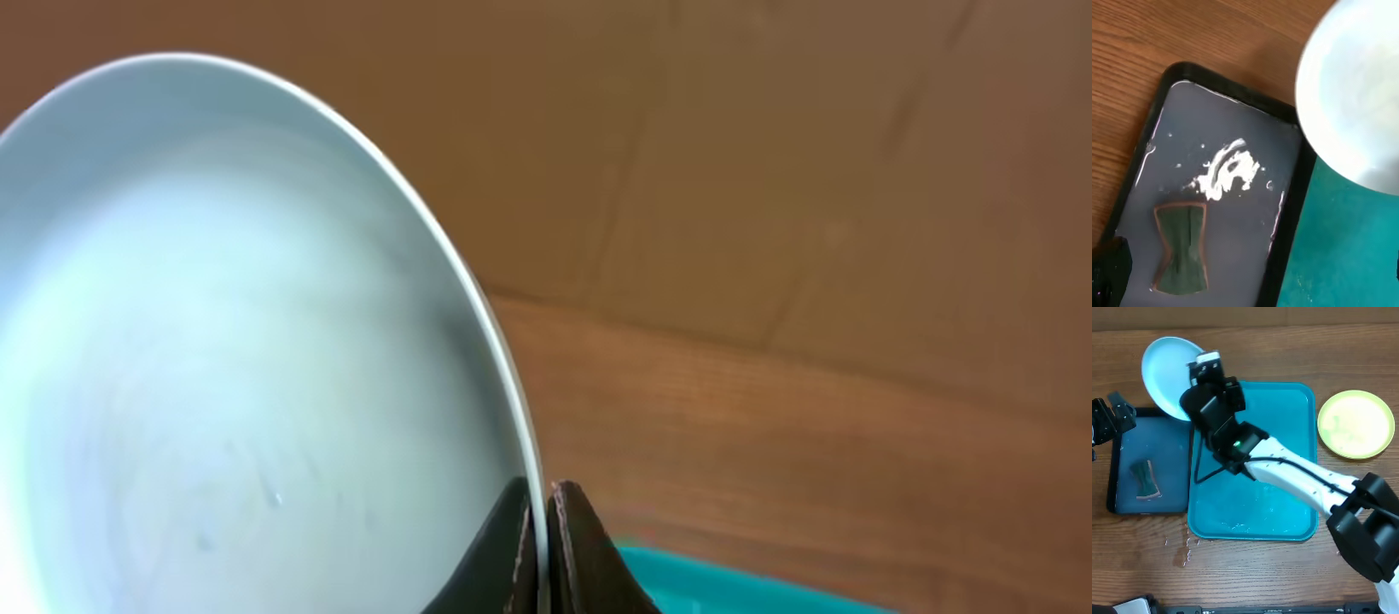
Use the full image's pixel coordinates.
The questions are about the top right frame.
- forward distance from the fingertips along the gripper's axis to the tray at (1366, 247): 21 centimeters
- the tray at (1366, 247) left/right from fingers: right 14 centimeters
